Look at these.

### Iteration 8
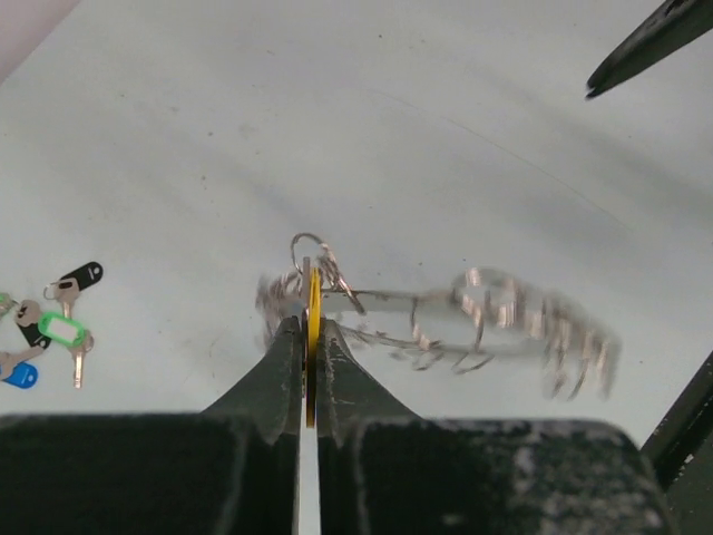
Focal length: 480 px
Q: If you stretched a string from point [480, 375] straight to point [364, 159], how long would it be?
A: 0.21 metres
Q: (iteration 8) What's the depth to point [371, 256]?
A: 0.42 metres
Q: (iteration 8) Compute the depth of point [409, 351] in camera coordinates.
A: 0.40 metres

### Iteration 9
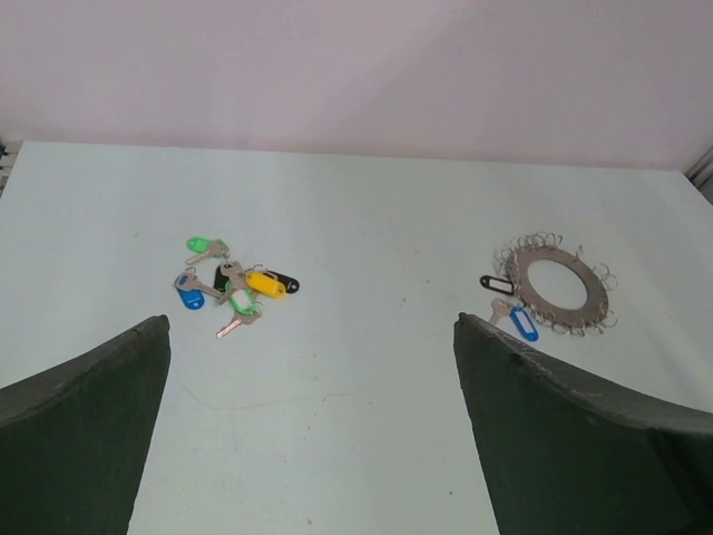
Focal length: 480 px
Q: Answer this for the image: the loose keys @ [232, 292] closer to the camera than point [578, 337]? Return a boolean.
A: true
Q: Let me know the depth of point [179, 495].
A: 0.40 metres
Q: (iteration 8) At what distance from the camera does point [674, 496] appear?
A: 0.36 metres
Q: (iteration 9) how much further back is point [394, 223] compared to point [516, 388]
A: 0.56 metres
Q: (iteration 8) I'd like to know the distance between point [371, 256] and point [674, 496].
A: 0.28 metres
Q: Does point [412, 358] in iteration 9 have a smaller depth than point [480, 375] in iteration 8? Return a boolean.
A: false
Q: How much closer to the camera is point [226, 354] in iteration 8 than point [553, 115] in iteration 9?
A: 0.36 metres
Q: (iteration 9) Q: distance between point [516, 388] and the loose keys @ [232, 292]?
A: 0.46 metres
